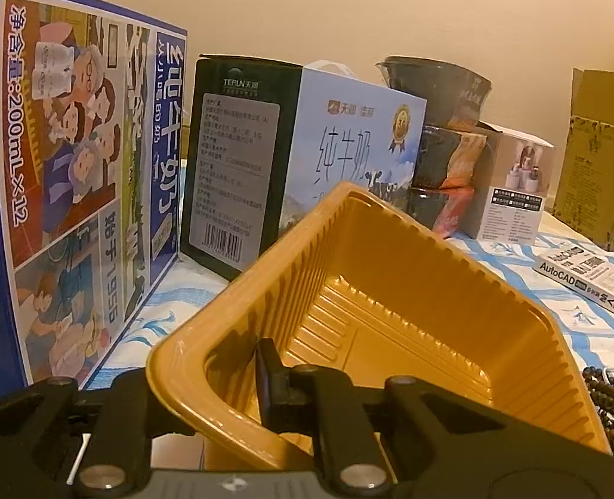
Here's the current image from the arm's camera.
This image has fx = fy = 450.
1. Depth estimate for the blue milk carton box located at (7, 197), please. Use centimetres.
13.8 centimetres
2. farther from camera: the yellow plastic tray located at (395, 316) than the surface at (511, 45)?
no
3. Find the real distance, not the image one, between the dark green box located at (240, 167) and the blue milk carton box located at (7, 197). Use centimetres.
24.4 centimetres
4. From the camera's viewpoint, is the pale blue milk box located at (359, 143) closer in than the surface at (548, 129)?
yes
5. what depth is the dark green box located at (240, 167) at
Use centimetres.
37.0 centimetres
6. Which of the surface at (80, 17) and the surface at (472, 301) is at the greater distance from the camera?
the surface at (472, 301)
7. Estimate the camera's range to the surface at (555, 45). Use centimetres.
116.1 centimetres
